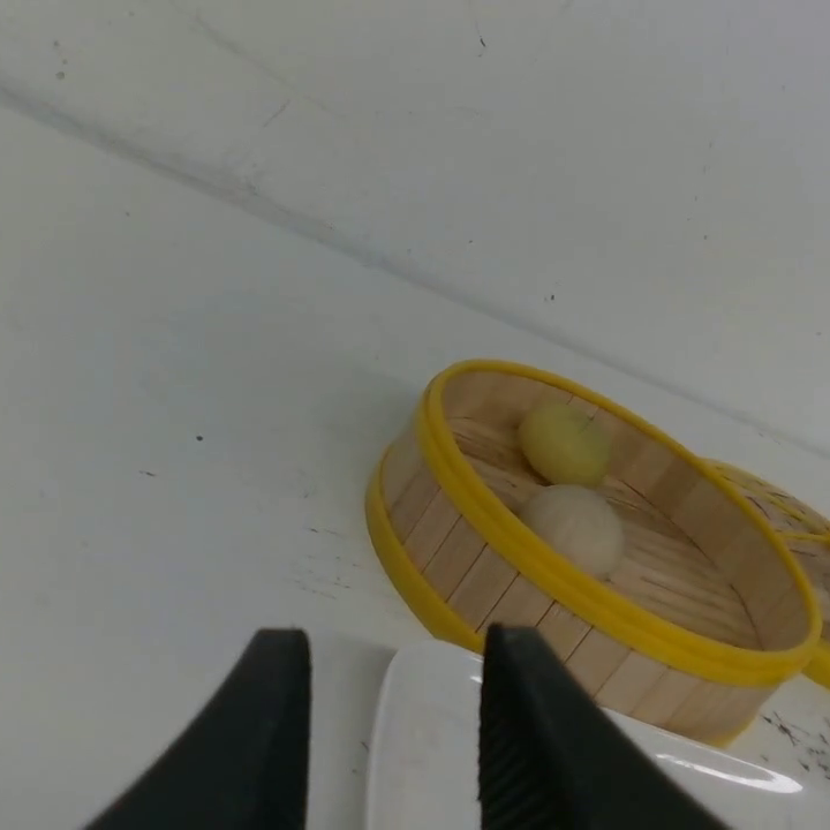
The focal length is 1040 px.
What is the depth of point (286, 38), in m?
0.738
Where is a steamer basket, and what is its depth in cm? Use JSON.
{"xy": [683, 635], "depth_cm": 43.9}
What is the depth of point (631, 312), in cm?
88.3
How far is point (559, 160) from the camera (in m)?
0.805
